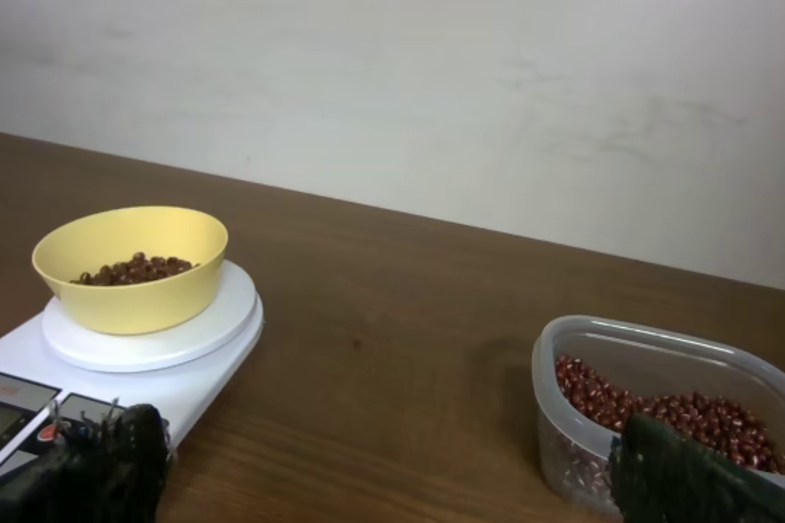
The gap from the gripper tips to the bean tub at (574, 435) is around 17.9 cm.
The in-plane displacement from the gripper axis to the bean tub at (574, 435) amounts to 9.0 cm to the right and 10.9 cm down.
